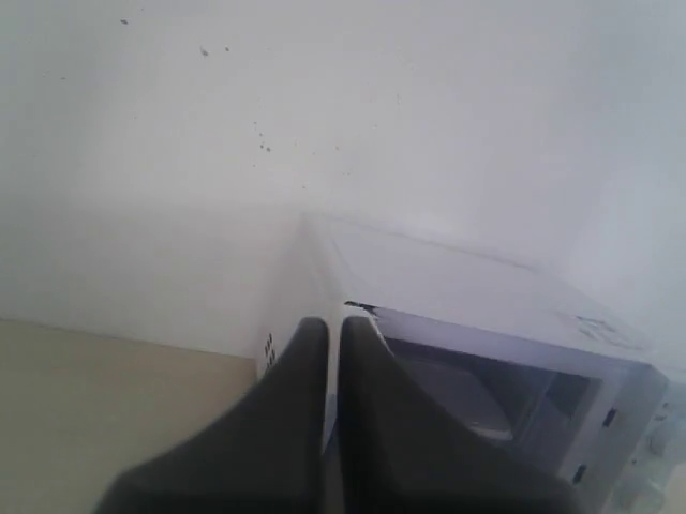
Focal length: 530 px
What distance separates point [148, 218] from the camera? Maybe 683 mm.
Guess how far point [614, 324] is from the lens. It's about 647 mm away.
What is the direct line distance between point [420, 53] and point [177, 286]? Estimated: 446 mm.
